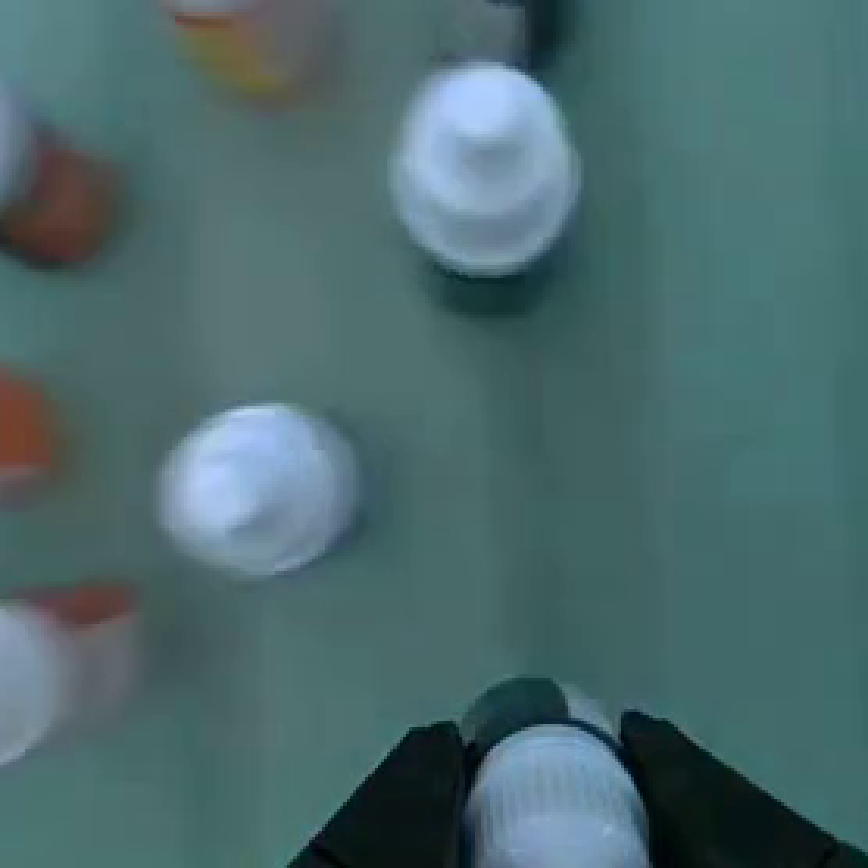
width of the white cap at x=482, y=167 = 18 millimeters
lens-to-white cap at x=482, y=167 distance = 93 millimeters
